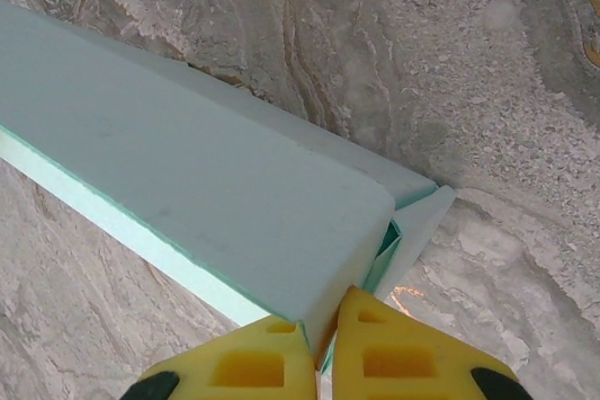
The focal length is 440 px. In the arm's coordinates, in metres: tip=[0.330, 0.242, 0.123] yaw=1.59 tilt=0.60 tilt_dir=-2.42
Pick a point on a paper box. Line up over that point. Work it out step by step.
Paper box: at (170, 166)
Where the gripper would land: (418, 239)
Offset right in the picture: about -0.040 m
Offset up in the picture: about 0.034 m
Picture right, in the arm's axes = (cos(yaw), sin(yaw)) = (cos(1.59), sin(1.59)) = (-0.019, 1.000)
Picture up, in the arm's axes = (-sin(yaw), cos(yaw)) = (-1.000, -0.019)
Move = offset right * picture right + offset up * picture up = -0.040 * (-0.019, 1.000) + 0.034 * (-1.000, -0.019) = (-0.033, -0.041) m
New position = tip + move = (0.330, 0.242) + (-0.033, -0.041) = (0.297, 0.201) m
Length of the move = sqrt((-0.033)^2 + (-0.041)^2) = 0.053 m
Lined up already (within 0.02 m)? 0.053 >= 0.02, so no
